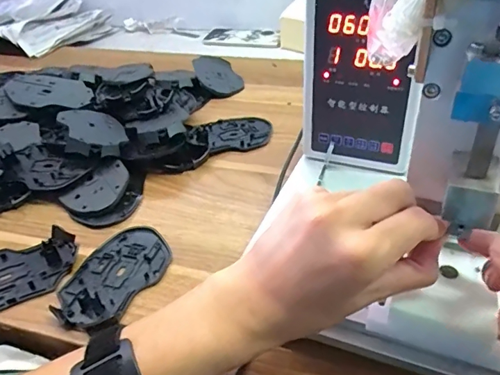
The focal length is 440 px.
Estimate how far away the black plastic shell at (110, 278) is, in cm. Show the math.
Opposite edges: (64, 325), (159, 234)
True span ≈ 11.5 cm
Apparent span = sqrt((159 - 64)^2 + (325 - 234)^2) = 132 px
Distance = focal length * true span / apparent span = 440 * 11.5 / 132 = 38.3 cm
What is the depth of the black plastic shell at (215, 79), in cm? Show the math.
Opposite edges: (195, 76), (241, 77)
True span ≈ 7.3 cm
Apparent span = sqrt((241 - 195)^2 + (77 - 76)^2) = 46 px
Distance = focal length * true span / apparent span = 440 * 7.3 / 46 = 69.8 cm
